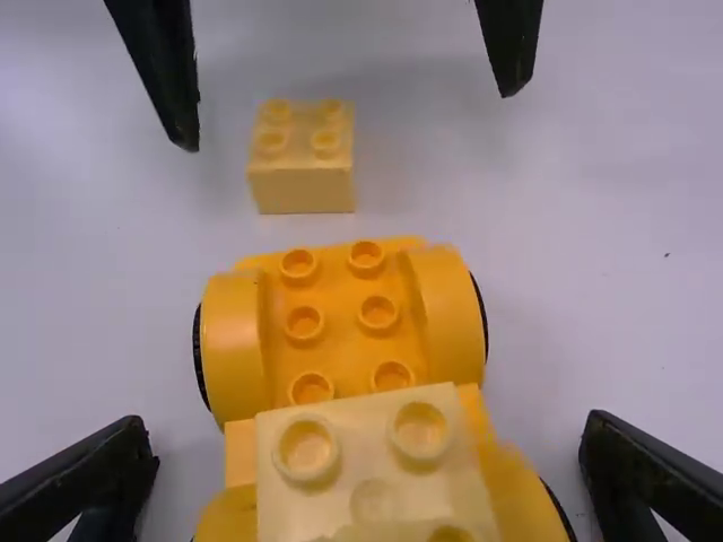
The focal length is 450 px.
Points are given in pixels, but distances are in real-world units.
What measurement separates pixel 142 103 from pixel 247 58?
5.4cm

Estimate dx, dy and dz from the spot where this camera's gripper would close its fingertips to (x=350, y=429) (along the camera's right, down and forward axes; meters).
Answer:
(-0.002, -0.012, -0.029)

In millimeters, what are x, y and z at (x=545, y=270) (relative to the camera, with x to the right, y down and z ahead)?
(55, -2, 133)

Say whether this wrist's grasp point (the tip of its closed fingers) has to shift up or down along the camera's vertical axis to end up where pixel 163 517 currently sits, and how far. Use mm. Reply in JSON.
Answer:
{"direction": "down", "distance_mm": 17}

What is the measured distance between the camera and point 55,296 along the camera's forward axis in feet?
0.426

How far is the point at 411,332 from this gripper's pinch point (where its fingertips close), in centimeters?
2.5

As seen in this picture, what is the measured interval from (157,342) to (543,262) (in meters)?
0.114

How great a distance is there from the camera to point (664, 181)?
0.509 ft

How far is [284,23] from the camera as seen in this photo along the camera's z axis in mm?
232

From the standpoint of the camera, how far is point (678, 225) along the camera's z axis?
143 mm

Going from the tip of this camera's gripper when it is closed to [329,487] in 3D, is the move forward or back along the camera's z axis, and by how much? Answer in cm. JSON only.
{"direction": "back", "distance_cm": 3.4}

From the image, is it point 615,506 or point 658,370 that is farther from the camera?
point 658,370

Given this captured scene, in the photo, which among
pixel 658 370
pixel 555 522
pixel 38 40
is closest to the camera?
pixel 555 522

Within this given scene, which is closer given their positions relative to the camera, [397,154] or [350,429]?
[350,429]

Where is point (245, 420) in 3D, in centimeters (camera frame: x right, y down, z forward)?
(-2.3, 2.8, 8.6)

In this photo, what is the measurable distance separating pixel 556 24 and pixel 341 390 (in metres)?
0.230

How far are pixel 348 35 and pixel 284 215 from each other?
0.416ft

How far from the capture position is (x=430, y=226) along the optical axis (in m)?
0.144

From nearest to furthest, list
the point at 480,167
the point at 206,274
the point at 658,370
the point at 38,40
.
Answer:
the point at 658,370 → the point at 206,274 → the point at 480,167 → the point at 38,40

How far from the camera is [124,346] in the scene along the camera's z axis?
12.0cm

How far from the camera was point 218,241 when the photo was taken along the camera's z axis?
0.465ft

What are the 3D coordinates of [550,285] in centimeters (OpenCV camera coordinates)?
(5.5, 0.3, 13.0)

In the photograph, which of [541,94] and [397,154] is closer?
[397,154]

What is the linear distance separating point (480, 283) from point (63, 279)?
126 mm

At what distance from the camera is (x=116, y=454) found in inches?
3.27

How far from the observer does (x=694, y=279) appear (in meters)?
0.130

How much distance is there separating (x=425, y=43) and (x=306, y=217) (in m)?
0.127
